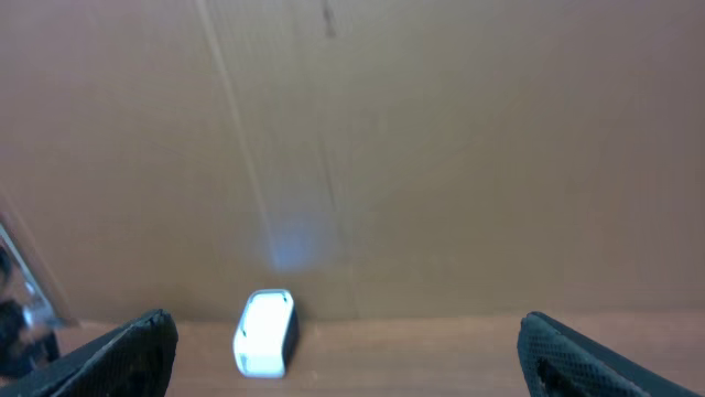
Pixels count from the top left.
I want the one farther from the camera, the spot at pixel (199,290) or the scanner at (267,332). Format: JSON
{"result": "spot at pixel (199,290)"}
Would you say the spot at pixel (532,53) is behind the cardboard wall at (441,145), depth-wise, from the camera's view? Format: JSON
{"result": false}
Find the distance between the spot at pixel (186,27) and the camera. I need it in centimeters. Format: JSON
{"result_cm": 56.7}
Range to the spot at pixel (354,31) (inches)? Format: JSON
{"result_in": 20.4}
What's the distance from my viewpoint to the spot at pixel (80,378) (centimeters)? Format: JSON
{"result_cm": 6.3}
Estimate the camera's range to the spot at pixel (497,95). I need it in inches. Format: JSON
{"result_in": 20.2}
